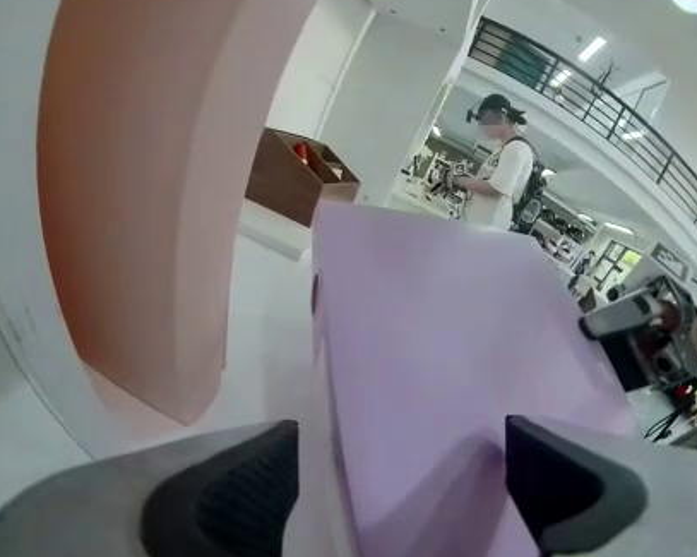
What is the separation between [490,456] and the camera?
7.1 cm

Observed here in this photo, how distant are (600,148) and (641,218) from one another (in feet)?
5.052

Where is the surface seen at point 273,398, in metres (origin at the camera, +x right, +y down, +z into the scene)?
(-0.053, 0.079, 0.165)

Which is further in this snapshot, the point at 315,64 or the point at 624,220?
the point at 624,220

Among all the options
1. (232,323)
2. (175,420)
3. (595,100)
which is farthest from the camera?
(595,100)

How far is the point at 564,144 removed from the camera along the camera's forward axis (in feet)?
9.599

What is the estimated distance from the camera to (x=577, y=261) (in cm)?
327.1

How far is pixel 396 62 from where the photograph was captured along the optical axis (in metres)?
0.545

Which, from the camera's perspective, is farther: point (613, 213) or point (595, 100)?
point (613, 213)

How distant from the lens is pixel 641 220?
2.701 m

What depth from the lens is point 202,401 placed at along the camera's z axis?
0.137 m

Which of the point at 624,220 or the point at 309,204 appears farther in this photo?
the point at 624,220

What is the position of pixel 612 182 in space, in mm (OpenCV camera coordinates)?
(4107, -1687, 2715)

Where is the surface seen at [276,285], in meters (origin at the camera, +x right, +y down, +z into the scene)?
(-0.077, 0.007, 0.280)

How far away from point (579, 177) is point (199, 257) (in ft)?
17.777

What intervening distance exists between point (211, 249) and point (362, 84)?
692mm

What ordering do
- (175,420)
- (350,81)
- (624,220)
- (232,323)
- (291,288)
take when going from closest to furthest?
1. (175,420)
2. (232,323)
3. (291,288)
4. (350,81)
5. (624,220)

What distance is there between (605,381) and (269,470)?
23.2 centimetres

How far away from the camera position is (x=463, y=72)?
3146mm

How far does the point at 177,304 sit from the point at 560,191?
18.667 ft

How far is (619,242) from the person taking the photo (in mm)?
3154

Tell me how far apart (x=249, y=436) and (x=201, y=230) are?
74 mm

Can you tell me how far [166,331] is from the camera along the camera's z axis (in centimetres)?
10.1
